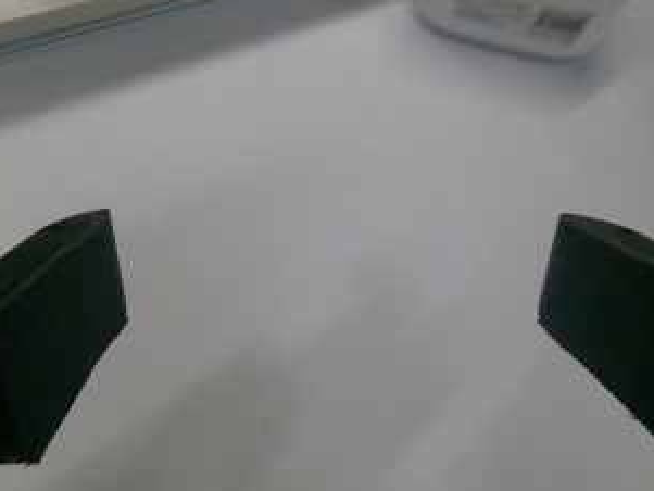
From the lens, the spot at 72,109 is about 18.6 cm away.
From the lens, the spot at 611,164 is about 22.7 cm away.
From the lens, the spot at 583,124 is about 24.2 cm away.
From the lens, the spot at 214,55 is about 22.4 cm away.
From the lens, the spot at 137,257 is about 15.2 cm away.
From the lens, the spot at 648,161 is about 23.4 cm away.
The spot at 235,266 sits 15.7 cm from the camera.
